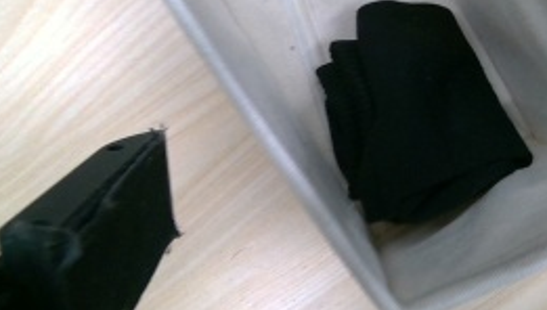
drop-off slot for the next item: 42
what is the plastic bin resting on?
the bin is on a light wood-grain surface.

Give an estimate of the distance between the spot at x=533, y=160 and the spot at x=195, y=84. Report lengths in meters. Answer in a sentence.
As the crow flies, the spot at x=533, y=160 to the spot at x=195, y=84 is 0.171 m.

How far does the white tray at x=472, y=281 lie from the point of view of this shot in meters? Answer in a sentence.
The white tray at x=472, y=281 appears at a camera distance of 0.135 m.

Please tell me whether the spot at x=441, y=181 or the spot at x=195, y=84 is farther from the camera. Answer in a sentence.
Of the spot at x=441, y=181 and the spot at x=195, y=84, the camera is farther from the spot at x=195, y=84.

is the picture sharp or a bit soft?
it's a bit soft and grainy, with little fine detail.

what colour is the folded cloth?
black

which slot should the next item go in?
it should go in slot 42.

